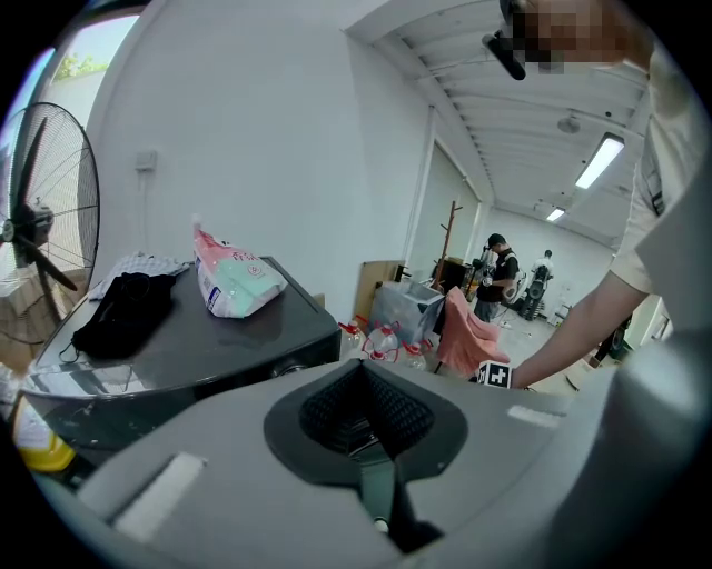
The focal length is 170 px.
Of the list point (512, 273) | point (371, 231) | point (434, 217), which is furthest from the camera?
point (434, 217)

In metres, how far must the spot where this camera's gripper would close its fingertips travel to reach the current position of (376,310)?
1.466

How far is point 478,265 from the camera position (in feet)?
7.766

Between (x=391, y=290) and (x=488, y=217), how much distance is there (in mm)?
4254

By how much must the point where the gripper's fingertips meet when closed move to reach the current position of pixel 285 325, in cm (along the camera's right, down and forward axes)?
(-12.9, 1.8, 14.8)

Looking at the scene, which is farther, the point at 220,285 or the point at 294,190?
the point at 294,190

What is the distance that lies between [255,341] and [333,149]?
3.432 feet

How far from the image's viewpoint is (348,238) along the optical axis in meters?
1.151

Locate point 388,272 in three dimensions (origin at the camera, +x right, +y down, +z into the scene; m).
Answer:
(0.282, -0.083, 1.569)

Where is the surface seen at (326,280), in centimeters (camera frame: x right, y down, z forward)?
(-22.6, -0.7, 115.5)

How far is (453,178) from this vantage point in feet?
7.309

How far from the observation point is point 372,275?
1.441 meters

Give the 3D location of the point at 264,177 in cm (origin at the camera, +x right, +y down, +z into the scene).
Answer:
(-45.2, -49.9, 66.3)

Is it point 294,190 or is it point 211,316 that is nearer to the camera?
point 211,316

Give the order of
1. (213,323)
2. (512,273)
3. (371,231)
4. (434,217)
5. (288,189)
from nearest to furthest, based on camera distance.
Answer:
(213,323) < (288,189) < (371,231) < (512,273) < (434,217)

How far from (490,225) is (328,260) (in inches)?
182.94

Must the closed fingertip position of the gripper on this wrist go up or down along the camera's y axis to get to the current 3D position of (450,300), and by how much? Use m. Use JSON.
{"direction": "down", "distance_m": 0.114}

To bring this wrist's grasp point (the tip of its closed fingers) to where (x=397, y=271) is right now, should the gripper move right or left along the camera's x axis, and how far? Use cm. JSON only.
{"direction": "right", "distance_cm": 37.3}

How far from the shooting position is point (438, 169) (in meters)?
1.879

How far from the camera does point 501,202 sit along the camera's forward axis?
3.330 meters

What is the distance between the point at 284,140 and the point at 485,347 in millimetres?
1923

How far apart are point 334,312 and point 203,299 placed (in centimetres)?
108.6

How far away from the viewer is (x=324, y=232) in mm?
1006

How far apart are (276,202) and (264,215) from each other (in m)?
0.088

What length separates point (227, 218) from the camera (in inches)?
24.79

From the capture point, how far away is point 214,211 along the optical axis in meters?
0.579

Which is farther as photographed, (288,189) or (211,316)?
(288,189)
